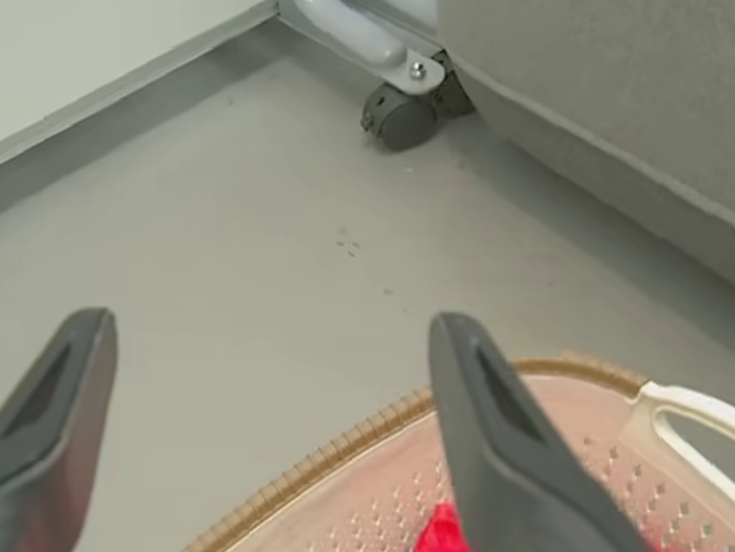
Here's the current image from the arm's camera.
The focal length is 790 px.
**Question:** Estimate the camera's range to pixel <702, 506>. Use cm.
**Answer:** About 36.4 cm.

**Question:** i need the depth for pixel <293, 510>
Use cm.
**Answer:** About 34.9 cm.

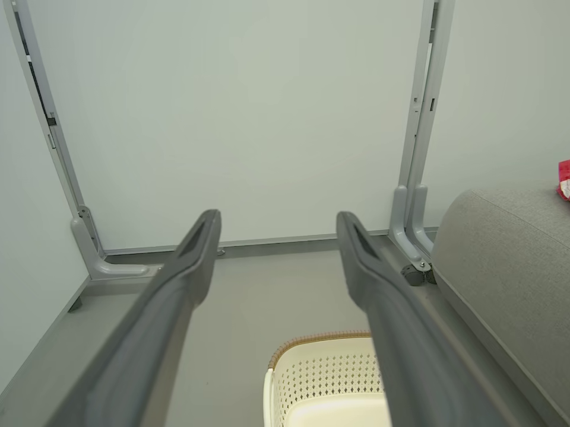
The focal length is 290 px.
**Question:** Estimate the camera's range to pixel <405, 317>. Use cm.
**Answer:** About 7.0 cm.

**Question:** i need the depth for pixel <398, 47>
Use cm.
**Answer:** About 75.3 cm.

